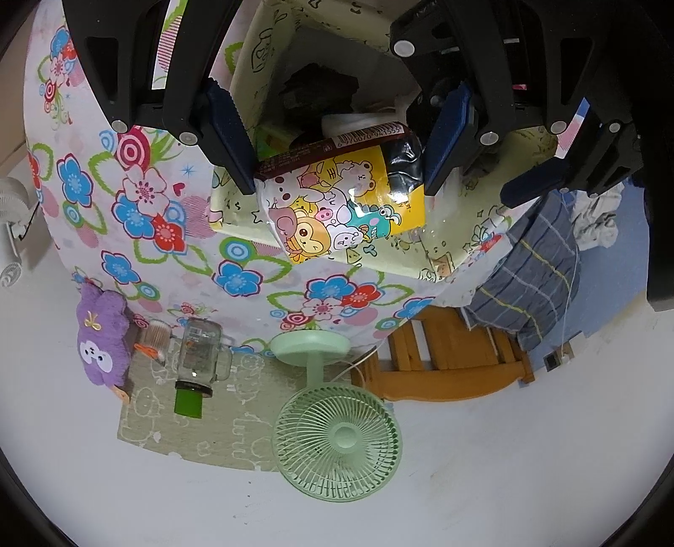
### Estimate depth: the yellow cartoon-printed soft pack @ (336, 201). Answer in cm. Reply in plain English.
The yellow cartoon-printed soft pack @ (336, 201) has a depth from the camera of 10.9 cm.

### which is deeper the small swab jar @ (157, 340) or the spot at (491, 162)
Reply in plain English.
In this photo, of the small swab jar @ (157, 340) and the spot at (491, 162), the more distant one is the small swab jar @ (157, 340).

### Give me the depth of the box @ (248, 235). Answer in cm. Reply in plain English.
The distance from the camera to the box @ (248, 235) is 16.5 cm.

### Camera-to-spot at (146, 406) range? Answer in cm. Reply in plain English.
The distance between the lens and the spot at (146, 406) is 37.4 cm.

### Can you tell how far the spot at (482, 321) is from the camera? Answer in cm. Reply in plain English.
The spot at (482, 321) sits 86.1 cm from the camera.

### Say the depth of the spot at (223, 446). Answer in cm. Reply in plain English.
The spot at (223, 446) has a depth from the camera of 40.3 cm.

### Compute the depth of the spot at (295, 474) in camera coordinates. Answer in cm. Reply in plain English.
The range from the camera to the spot at (295, 474) is 27.6 cm.

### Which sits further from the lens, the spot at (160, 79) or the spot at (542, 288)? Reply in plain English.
Out of the spot at (542, 288) and the spot at (160, 79), the one further from the camera is the spot at (542, 288).

